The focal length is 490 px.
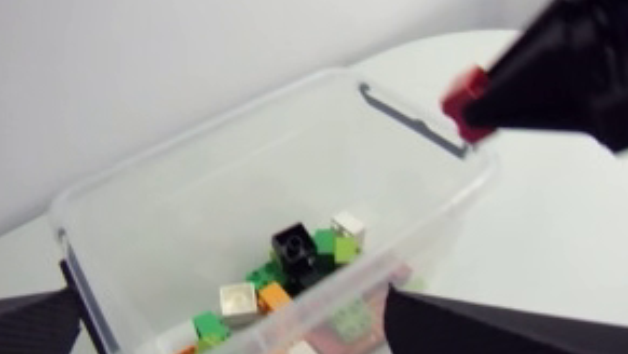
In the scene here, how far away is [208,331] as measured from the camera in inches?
15.51

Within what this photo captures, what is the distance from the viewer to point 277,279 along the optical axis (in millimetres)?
445

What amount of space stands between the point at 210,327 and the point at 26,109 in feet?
1.13

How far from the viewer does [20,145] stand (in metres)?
0.52

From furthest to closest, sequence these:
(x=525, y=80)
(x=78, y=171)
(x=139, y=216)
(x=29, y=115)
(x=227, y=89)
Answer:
(x=227, y=89)
(x=78, y=171)
(x=29, y=115)
(x=139, y=216)
(x=525, y=80)

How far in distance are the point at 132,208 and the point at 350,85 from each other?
0.21 metres

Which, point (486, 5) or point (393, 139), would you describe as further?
point (486, 5)

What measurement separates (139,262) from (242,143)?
13.0cm

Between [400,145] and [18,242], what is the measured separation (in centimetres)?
46.5

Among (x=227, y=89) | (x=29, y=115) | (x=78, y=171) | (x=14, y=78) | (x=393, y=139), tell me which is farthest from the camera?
(x=227, y=89)

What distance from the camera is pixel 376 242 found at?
486 mm

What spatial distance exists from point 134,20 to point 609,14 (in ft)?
1.71

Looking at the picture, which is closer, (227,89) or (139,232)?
(139,232)

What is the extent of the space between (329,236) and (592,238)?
1.009ft

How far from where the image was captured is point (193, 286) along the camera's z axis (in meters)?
0.42

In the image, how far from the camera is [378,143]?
43.3 centimetres

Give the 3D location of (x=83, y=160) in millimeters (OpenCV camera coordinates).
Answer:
(-299, -21, 587)

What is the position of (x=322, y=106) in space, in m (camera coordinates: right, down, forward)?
(0.008, -0.063, 0.437)

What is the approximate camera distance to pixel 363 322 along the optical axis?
0.35m

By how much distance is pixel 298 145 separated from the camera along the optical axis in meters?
0.44

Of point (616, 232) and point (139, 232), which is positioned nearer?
point (139, 232)

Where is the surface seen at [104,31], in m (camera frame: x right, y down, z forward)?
(-0.245, -0.176, 0.526)

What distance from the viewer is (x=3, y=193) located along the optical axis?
1.729 ft
